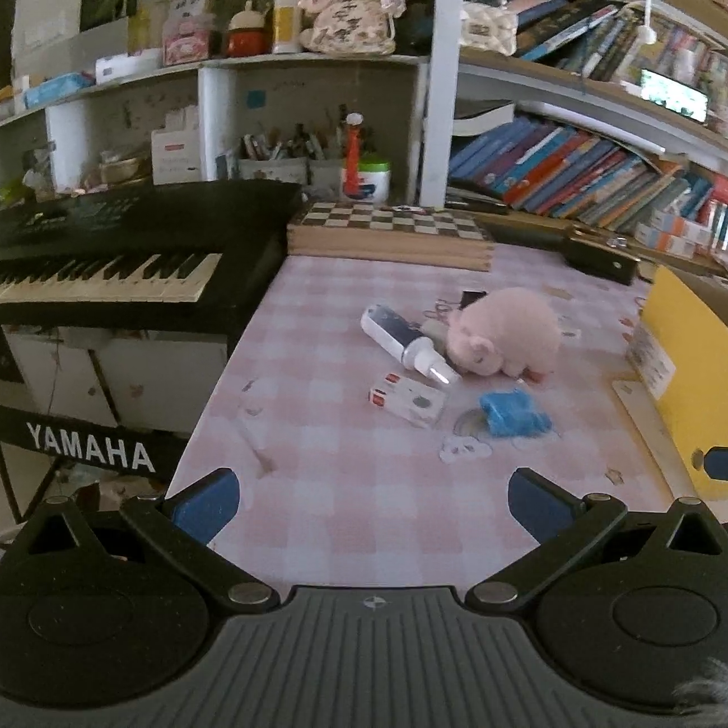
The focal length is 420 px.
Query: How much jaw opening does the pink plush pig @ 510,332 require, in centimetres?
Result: 7.5 centimetres
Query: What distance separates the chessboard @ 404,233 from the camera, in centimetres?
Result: 55.2 centimetres
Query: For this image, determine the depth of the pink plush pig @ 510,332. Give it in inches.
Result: 13.6 inches
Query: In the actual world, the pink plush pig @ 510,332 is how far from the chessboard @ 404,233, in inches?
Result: 10.6 inches
